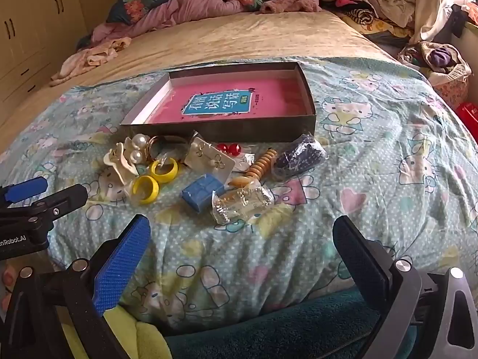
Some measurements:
**Question:** how big is the blue box at pixel (202, 195) lengthwise
**Answer:** About 1.8 in

**Question:** Is it the pink book at pixel (229, 98) or the quilt at pixel (371, 149) that's farther from the camera?
**Answer:** The pink book

